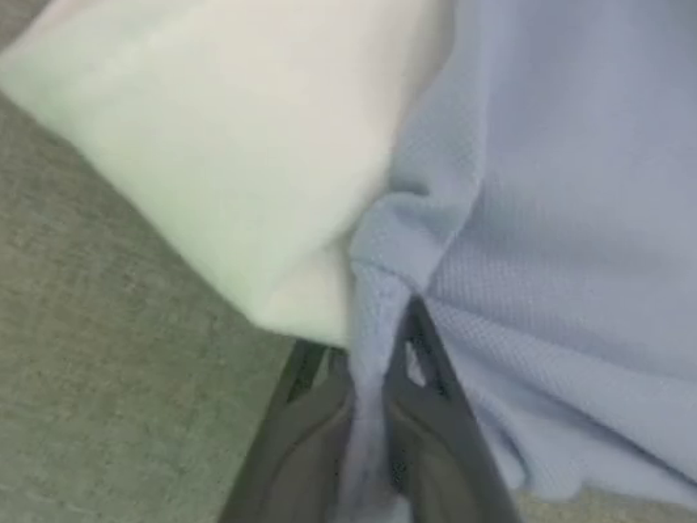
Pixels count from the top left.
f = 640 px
In this image, the depth of the garment near column 692, row 139 is roughly 11.3cm.
From where the picture was taken, the spot at column 599, row 376 is about 11.6cm away.
The straight-line distance between the spot at column 415, row 71 and the garment near column 692, row 139 is 5.3cm.
The camera sees the spot at column 353, row 180 at a depth of 9.7cm.
Relative to the spot at column 245, row 130, the spot at column 695, row 501 is further back by 3.8cm.
Of the pair the spot at column 415, row 71 and the spot at column 456, row 450, the one farther out is the spot at column 415, row 71.
